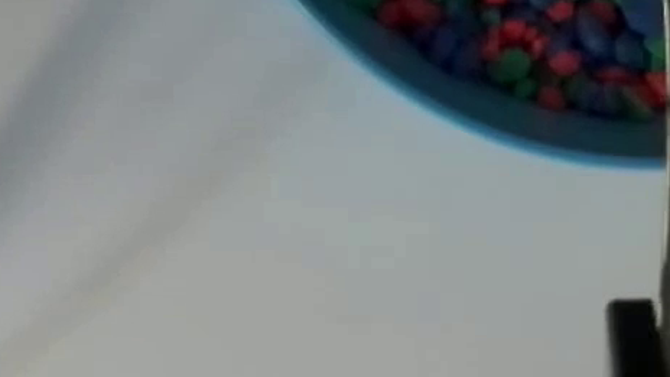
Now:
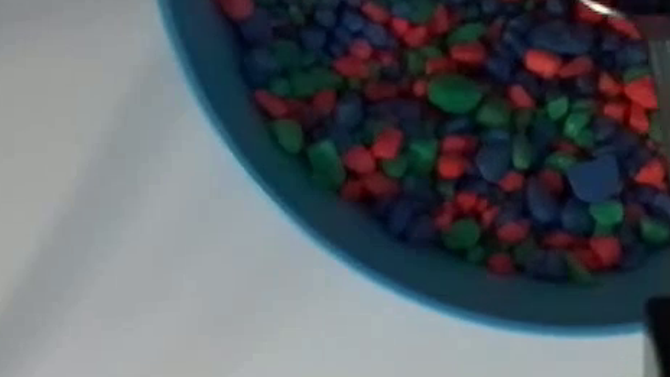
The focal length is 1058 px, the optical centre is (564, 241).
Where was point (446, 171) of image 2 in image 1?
out of view
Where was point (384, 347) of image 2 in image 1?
[409, 209]
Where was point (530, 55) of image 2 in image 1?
out of view
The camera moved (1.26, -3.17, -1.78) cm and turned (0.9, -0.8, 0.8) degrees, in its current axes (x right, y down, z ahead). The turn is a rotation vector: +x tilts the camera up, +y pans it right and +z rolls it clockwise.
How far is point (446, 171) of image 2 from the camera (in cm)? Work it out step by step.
Same point in image 1: out of view, so can't triangulate
Depth by eye ≈ 23.9 cm
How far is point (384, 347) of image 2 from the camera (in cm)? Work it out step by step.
Same point in image 1: (409, 209)
Lens distortion: small
Without the rotation = (409, 209) rotated by (-0.9, 0.8, -0.8) degrees = (424, 228)
Disparity in y = 228 − 347 = -119 px
Pixels from centre = 228 − 241 = -13 px
Depth = (focal length × move down − pixels from centre × move ahead) ÷ disparity = (1058 × (-3.17) − (-13) × (-1.78)) ÷ (-119) = (-3353.86 − 23.14) ÷ (-119) = -3377 ÷ (-119) = 28.4 cm
